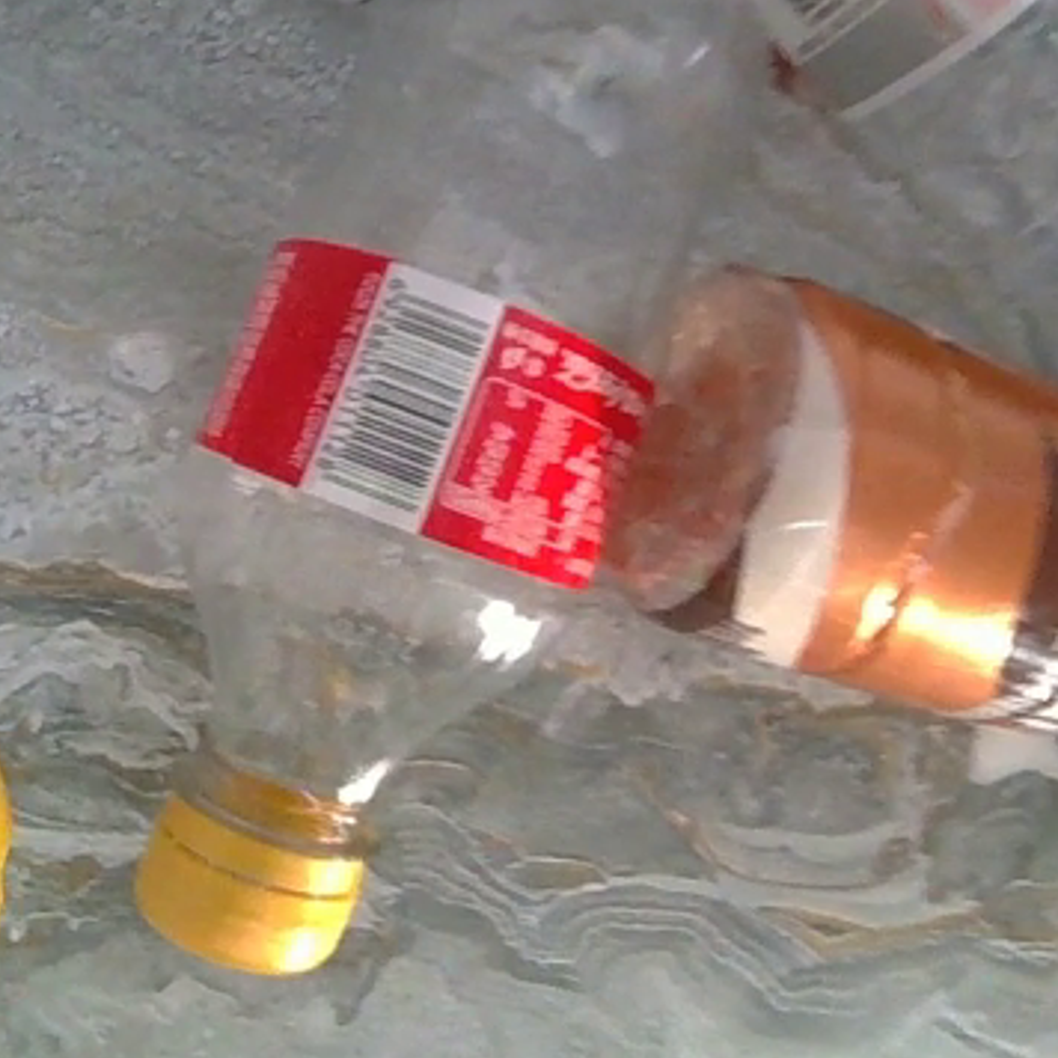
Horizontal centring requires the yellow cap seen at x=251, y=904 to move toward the right.
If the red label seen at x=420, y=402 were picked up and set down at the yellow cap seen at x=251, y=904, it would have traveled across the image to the left.
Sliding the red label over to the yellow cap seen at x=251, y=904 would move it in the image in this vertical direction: down.
